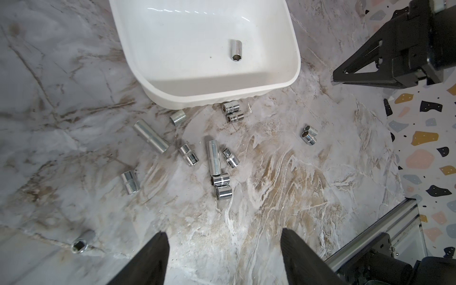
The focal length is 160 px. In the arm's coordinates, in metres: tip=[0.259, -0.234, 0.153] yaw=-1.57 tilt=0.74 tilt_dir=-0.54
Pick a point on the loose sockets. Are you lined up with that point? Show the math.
Loose sockets: pixel (214, 157)
Spot straight below the gripper: (182, 202)
Offset right in the image ≈ 0.040 m
Offset up in the image ≈ 0.057 m
Image right, in the arm's axes = (cos(yaw), sin(yaw)) = (cos(-1.57), sin(-1.57)) = (0.001, -1.000)
Image up, in the arm's axes = (-sin(yaw), cos(yaw)) = (1.000, 0.001)
Move = offset right × image right + offset up × image up = 0.040 × (0.001, -1.000) + 0.057 × (1.000, 0.001) = (0.057, -0.040) m
Target = tip + move = (0.259, -0.234) + (0.057, -0.040) = (0.316, -0.274) m
Distance to move = √(0.057² + (-0.040)²) = 0.070 m
Lined up (within 0.02 m)? 0.070 ≥ 0.02, so no
